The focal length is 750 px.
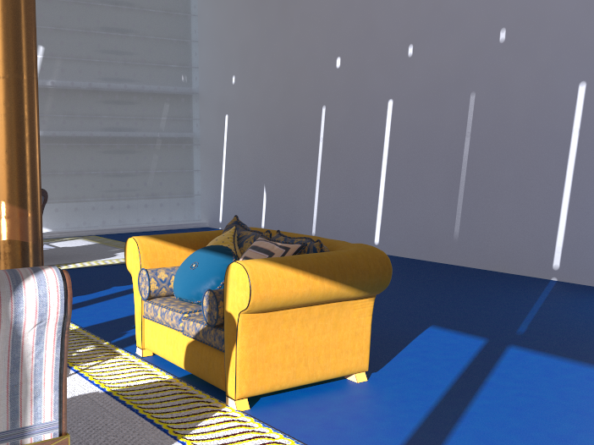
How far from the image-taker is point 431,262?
380 inches

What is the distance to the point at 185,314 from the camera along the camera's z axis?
4724 mm

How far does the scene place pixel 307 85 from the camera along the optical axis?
11.8 m

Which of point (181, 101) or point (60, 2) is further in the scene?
point (181, 101)

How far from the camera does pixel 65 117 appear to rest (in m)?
13.3

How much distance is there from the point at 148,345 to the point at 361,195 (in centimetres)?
610

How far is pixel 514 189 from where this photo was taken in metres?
8.57

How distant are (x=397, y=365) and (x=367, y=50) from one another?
652cm

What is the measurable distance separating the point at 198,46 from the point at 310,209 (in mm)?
4745

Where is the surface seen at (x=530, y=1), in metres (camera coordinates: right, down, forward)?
(2.60, -2.47, 8.22)

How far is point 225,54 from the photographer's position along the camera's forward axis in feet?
45.3

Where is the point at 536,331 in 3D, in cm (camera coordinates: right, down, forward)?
(189, 86, 587)

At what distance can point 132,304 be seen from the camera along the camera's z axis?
23.4 ft

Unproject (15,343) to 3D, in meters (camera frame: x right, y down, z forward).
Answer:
(-1.01, 0.43, 2.76)

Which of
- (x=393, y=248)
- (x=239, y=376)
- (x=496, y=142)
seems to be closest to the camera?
(x=239, y=376)

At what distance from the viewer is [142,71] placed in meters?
14.0

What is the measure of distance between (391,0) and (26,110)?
17.3 ft

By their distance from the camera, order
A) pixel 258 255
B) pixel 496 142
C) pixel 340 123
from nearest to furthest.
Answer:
1. pixel 258 255
2. pixel 496 142
3. pixel 340 123

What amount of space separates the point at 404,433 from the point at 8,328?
2.01 meters

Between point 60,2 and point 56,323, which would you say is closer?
point 56,323

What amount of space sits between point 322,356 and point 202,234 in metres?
1.58

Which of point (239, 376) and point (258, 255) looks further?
point (258, 255)

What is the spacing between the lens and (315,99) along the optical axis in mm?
11621
